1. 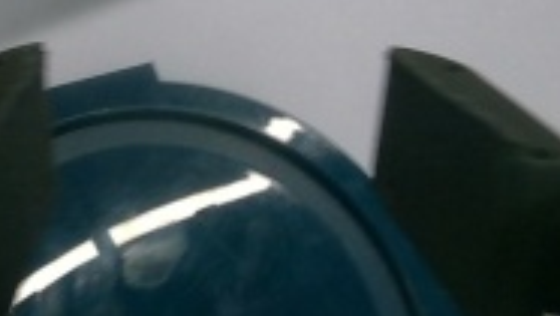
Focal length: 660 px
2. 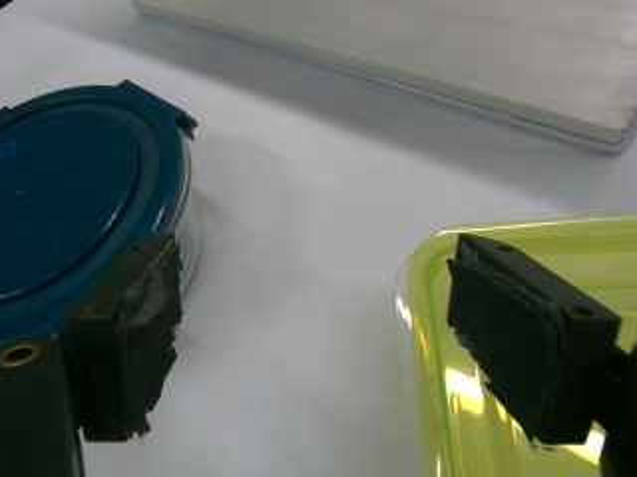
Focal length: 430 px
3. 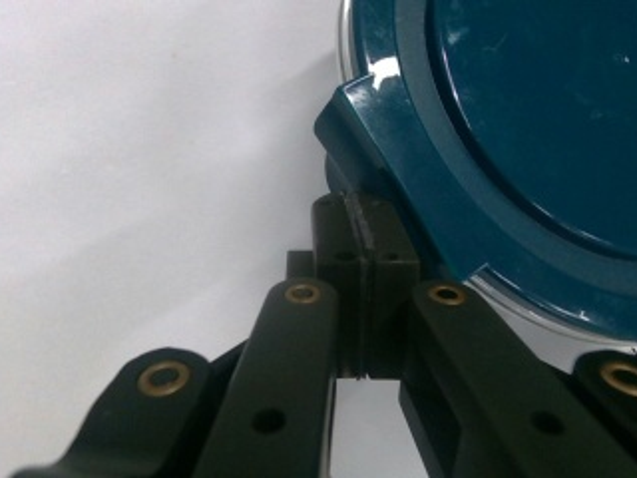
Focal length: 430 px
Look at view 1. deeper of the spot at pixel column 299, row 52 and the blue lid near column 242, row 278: spot at pixel column 299, row 52
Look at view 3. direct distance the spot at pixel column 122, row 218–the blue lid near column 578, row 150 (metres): 0.132
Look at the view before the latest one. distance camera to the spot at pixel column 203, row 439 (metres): 0.179
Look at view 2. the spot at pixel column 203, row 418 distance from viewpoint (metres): 0.184
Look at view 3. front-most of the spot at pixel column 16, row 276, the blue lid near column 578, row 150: blue lid near column 578, row 150
